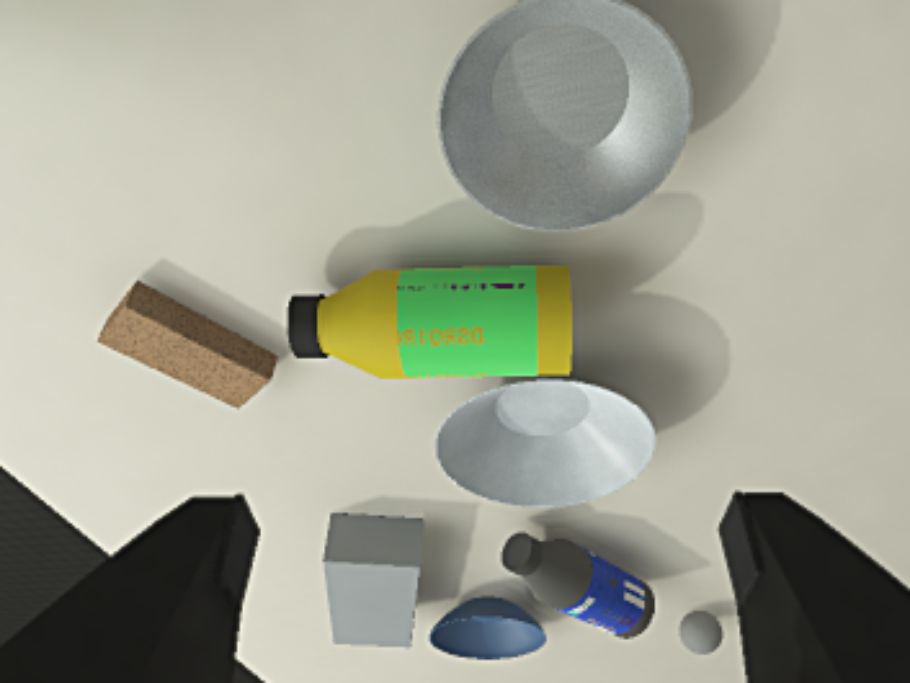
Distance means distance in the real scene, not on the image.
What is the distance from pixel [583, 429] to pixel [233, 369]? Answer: approx. 8.0 in
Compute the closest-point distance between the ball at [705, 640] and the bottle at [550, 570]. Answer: approx. 3.4 in
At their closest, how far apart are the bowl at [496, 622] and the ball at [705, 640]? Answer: approx. 5.0 in
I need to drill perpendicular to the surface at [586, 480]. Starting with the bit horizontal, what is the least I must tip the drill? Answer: approx. 46 degrees
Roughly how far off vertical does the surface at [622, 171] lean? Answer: approx. 40 degrees
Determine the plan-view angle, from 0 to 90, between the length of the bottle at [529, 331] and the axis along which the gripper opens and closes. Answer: approx. 3 degrees
